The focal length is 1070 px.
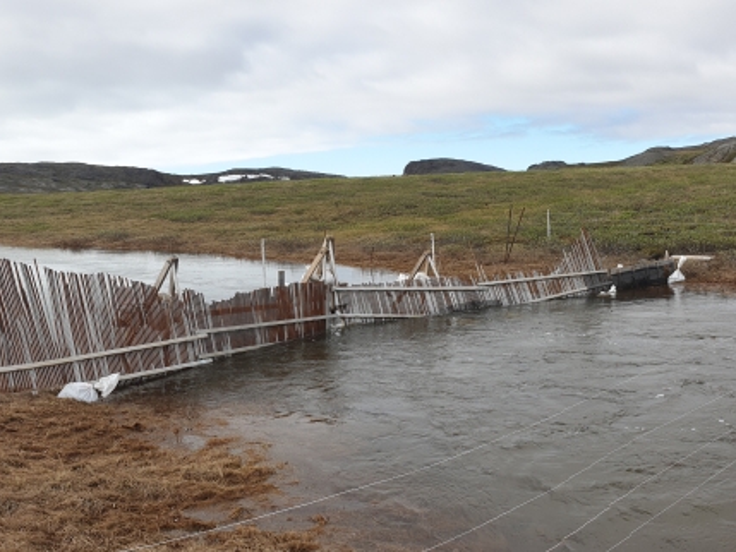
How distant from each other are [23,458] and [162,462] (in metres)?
1.31

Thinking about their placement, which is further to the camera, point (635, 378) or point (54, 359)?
point (635, 378)

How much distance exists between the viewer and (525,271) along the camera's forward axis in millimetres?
28997

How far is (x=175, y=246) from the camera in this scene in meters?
43.0

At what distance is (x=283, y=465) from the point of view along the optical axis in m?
10.2

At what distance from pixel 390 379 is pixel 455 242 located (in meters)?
22.1

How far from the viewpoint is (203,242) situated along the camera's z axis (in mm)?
43406

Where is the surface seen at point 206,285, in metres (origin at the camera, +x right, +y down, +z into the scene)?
(-4.24, 0.25, 28.11)

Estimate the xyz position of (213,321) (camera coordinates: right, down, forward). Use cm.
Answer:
(-231, 69, 1603)

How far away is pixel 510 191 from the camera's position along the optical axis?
53.4m

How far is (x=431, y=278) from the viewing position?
2200 centimetres

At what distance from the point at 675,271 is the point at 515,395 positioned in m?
15.5

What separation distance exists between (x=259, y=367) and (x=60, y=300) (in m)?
3.54

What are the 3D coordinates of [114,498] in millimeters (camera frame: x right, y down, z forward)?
(-2076, 1840, 8624)

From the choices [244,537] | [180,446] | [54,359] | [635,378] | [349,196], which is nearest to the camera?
[244,537]

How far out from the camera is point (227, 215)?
5257 cm

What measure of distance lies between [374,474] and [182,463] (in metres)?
1.77

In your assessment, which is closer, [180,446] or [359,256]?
[180,446]

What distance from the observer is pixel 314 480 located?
9.78 metres

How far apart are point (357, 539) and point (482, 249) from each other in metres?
27.3

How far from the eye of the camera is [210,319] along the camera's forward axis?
1592 cm

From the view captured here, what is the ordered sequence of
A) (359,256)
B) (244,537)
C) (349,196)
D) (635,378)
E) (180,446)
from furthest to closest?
(349,196), (359,256), (635,378), (180,446), (244,537)

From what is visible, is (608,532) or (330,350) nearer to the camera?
(608,532)
